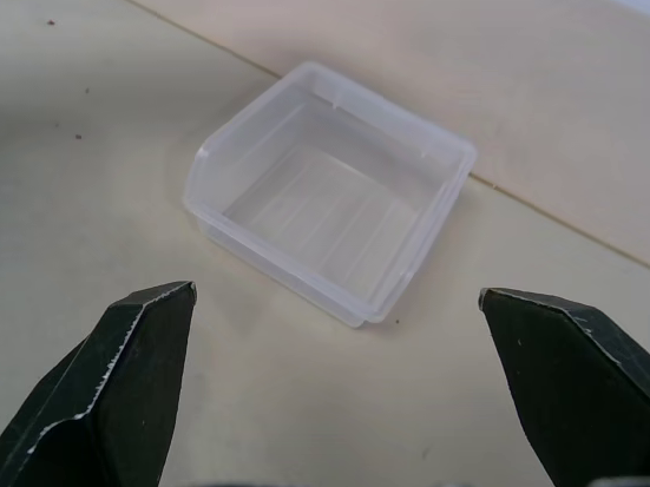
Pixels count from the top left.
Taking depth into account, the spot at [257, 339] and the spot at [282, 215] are 3 inches apart.
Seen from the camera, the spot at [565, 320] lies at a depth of 3 inches.
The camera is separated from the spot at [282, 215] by 10 inches.
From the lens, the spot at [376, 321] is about 8 inches away.
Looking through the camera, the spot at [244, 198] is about 10 inches away.
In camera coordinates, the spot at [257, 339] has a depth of 8 inches.
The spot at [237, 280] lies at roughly 9 inches from the camera.
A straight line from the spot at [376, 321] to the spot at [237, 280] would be 3 inches long.
